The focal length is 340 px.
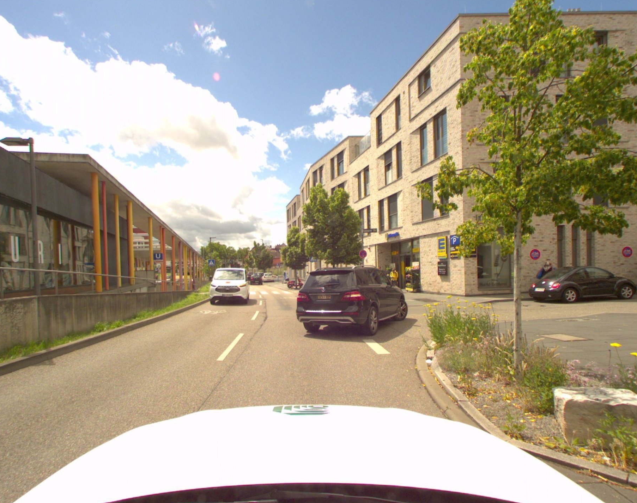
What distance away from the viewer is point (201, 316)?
12.4 meters

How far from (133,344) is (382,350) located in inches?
214

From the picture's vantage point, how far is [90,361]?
5.66m

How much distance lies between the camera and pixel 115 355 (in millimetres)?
6129

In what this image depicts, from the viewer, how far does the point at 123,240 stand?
23.1m

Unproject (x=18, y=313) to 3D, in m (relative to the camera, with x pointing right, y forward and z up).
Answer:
(-5.88, 6.23, -1.20)

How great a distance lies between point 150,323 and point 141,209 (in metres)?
16.5

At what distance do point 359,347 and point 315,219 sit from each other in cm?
1318

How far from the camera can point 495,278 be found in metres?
18.7

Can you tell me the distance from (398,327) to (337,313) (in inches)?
104

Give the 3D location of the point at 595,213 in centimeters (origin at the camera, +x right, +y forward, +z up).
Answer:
(327, 434, 44)

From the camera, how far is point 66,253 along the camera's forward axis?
14297mm

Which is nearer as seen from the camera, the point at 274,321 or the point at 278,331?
the point at 278,331

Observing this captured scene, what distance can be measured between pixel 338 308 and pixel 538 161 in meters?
4.91

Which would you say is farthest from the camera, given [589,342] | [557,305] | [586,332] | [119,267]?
[119,267]

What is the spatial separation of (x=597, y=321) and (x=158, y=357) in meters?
10.8

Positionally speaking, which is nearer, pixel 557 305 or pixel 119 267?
pixel 557 305

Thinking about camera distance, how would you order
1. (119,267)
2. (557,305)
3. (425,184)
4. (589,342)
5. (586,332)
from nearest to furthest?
(425,184), (589,342), (586,332), (557,305), (119,267)

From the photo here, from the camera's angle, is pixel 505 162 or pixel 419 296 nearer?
pixel 505 162

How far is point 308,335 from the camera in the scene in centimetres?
860

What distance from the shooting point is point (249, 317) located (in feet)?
40.8

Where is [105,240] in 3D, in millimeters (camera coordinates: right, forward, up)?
(-10949, 16870, 546)

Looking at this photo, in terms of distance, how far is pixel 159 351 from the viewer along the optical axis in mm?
6609
